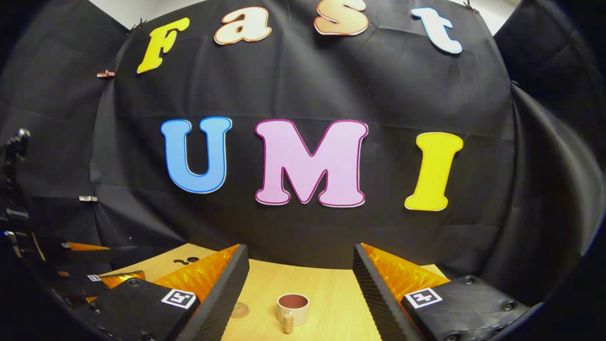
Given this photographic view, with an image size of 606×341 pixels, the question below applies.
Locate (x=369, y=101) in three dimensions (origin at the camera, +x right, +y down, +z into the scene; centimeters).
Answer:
(21.6, -24.7, 62.6)

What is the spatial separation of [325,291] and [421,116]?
2.382ft

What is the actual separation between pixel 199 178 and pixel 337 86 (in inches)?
23.96

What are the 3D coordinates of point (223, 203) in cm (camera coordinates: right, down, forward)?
(-28.7, 14.1, 73.2)

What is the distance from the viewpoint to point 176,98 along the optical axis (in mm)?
683

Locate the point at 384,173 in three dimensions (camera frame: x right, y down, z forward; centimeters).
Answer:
(26.0, 1.3, 64.3)

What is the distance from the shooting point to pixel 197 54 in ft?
2.163

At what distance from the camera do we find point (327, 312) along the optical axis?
0.476 meters

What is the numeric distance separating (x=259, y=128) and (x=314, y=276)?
2.089 feet

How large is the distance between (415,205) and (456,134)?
315mm

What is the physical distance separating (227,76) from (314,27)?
39.0 centimetres

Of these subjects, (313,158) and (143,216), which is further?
(143,216)

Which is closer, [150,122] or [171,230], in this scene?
[150,122]

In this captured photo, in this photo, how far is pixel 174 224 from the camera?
0.812 m

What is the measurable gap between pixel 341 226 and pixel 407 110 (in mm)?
487

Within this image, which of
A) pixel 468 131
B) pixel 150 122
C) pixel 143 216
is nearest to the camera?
pixel 468 131

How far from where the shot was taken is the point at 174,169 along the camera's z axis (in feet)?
2.369

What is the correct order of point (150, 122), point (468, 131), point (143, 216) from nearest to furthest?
1. point (468, 131)
2. point (150, 122)
3. point (143, 216)

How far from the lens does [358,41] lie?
0.603 metres

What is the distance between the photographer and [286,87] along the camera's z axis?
650 mm

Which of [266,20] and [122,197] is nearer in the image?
[266,20]

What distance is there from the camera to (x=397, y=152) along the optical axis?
0.629 metres

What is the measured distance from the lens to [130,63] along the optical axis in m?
0.695
